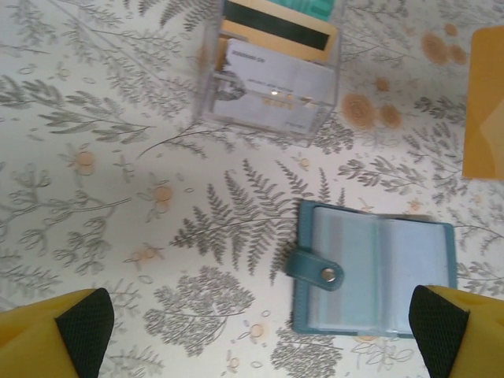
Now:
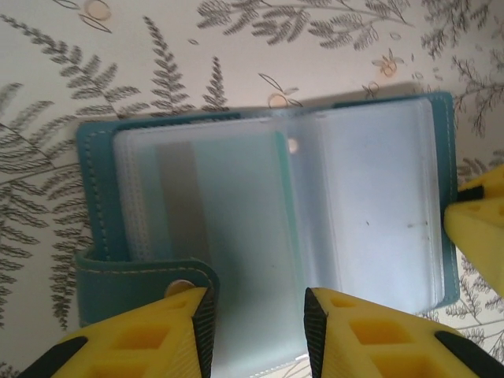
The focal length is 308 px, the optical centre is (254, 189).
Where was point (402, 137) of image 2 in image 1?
[421, 238]
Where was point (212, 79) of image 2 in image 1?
[340, 196]
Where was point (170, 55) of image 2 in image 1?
[326, 183]
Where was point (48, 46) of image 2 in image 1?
[287, 173]
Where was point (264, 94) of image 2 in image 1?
[359, 206]
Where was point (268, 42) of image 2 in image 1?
[363, 185]
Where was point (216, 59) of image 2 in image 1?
[342, 188]
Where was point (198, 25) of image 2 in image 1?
[338, 174]
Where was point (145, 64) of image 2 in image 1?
[317, 185]
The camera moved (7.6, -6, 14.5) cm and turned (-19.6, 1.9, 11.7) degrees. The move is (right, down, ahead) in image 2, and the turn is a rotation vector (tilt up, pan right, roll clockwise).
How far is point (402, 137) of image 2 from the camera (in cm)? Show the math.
In image 1: (421, 238)
Lens distortion: small
With the camera's turn undone = (421, 238) rotated by (19.6, -1.9, -11.7) degrees = (407, 98)
Disparity in y = 98 − 137 = -39 px
Pixels from centre = 98 − 189 = -91 px
Depth = (focal length × move down − pixels from centre × move ahead) / disparity = (308 × (-6) − (-91) × 14.5) / (-39) = (-1848 − (-1319.5)) / (-39) = -528.5 / (-39) = 13.6 cm
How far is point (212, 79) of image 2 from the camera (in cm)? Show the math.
In image 1: (340, 196)
Lens distortion: small
With the camera's turn undone = (340, 196) rotated by (19.6, -1.9, -11.7) degrees = (322, 70)
Disparity in x = 322 − 212 = 110 px
Pixels from centre = 322 − 254 = 68 px
Depth = (focal length × move right − pixels from centre × move ahead) / disparity = (308 × 7.6 − 68 × 14.5) / 110 = (2340.8 − 986) / 110 = 1354.8 / 110 = 12.3 cm
